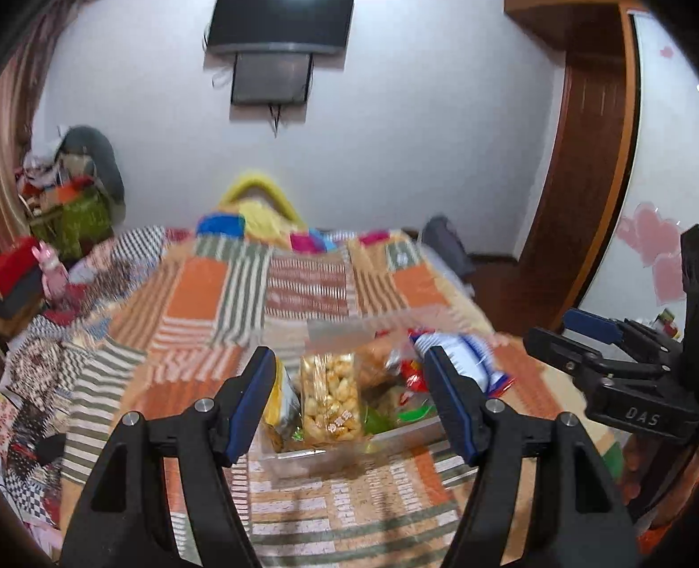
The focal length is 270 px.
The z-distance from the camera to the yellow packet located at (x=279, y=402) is 21 centimetres.
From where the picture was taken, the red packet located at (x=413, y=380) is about 26 centimetres away.
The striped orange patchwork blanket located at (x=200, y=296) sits 53 centimetres from the camera.
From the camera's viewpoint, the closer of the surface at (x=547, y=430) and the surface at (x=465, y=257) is the surface at (x=547, y=430).
